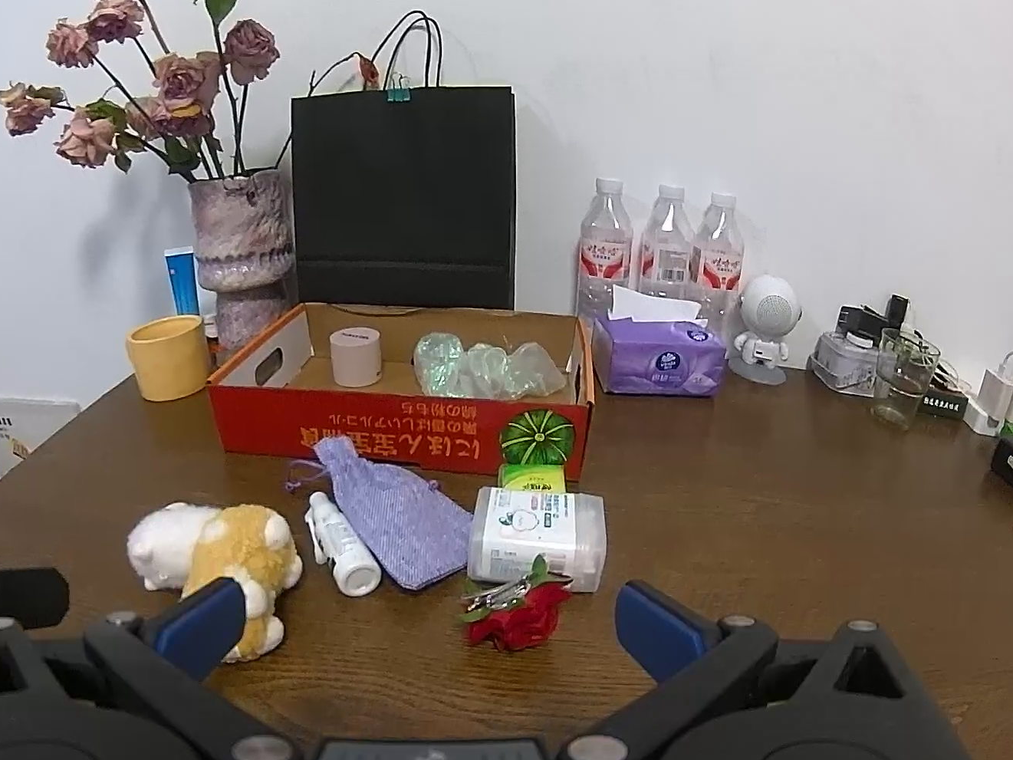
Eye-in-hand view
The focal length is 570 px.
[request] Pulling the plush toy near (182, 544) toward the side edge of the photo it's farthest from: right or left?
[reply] right
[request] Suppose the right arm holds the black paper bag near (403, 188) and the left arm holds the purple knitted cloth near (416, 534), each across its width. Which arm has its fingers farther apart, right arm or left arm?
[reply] right arm
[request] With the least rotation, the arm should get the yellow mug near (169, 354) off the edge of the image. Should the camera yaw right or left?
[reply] right
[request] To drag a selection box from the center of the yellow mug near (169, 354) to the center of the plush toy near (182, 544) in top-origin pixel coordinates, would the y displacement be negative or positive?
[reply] positive
